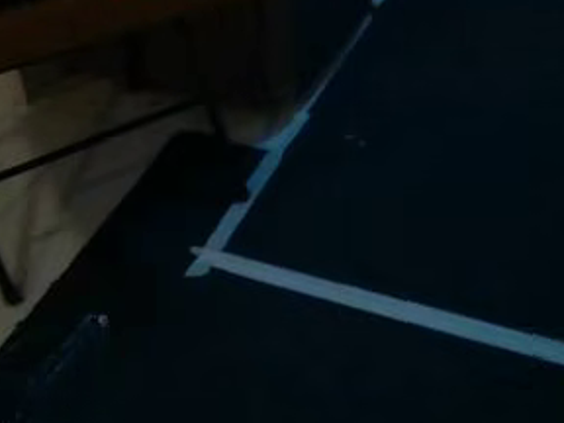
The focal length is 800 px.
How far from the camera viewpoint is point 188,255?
1270mm

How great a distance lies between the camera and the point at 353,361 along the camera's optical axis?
1.09 m

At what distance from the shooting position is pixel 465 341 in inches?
43.56

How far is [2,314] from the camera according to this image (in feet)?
3.95

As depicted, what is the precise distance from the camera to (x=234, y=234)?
4.257 ft

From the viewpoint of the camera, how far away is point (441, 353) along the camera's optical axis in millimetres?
1094

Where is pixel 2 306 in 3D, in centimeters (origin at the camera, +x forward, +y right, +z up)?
(121.4, -42.3, -14.3)

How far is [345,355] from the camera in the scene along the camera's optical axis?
3.611ft

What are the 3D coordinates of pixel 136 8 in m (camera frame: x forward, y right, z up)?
(0.996, -0.181, 0.250)

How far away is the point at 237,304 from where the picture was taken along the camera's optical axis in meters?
1.19

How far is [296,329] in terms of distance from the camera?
114.1cm
